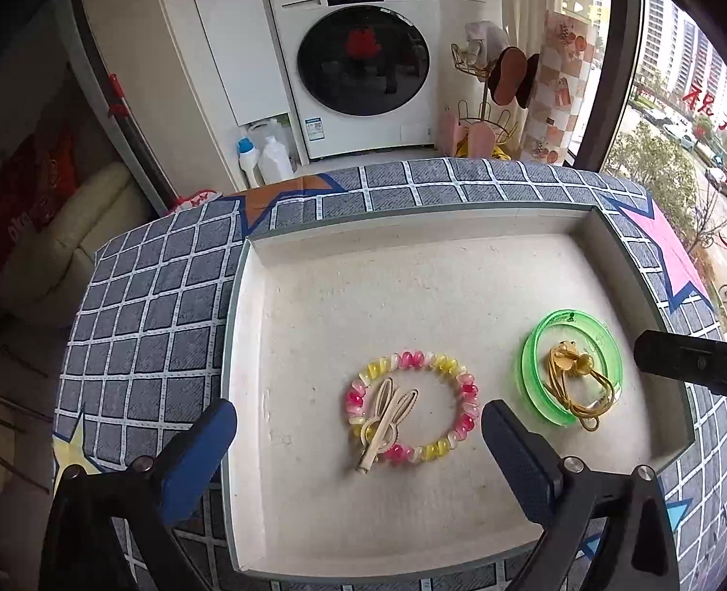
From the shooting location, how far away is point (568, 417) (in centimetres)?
12.7

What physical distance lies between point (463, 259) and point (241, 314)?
15.9cm

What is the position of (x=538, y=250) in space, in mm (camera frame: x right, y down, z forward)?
(141, -38, 208)

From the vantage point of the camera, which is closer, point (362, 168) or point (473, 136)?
point (362, 168)

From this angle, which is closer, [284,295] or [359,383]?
[359,383]

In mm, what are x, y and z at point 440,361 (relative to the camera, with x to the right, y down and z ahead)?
(44, 38, 163)

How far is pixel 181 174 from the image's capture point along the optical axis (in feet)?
2.736

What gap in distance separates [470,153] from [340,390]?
118.1 cm

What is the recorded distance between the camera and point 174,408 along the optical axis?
16.9 centimetres

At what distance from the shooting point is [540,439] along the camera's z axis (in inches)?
2.87

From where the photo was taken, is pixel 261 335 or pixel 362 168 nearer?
pixel 261 335

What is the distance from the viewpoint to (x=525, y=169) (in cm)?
26.5

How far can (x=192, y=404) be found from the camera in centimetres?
17.0

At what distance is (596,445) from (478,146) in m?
1.157

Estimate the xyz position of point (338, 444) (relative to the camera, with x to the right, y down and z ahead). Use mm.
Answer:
(-14, 82, 148)

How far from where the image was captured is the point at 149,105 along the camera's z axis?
58.4 cm

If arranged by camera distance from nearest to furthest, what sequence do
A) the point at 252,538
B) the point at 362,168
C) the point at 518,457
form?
the point at 518,457, the point at 252,538, the point at 362,168

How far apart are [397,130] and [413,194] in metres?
1.106

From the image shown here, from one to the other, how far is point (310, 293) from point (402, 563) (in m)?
0.182

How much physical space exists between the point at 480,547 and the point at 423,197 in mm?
265

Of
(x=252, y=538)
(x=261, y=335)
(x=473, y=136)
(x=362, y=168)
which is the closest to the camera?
(x=252, y=538)

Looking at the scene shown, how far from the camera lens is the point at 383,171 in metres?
0.270

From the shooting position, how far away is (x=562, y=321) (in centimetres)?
16.6
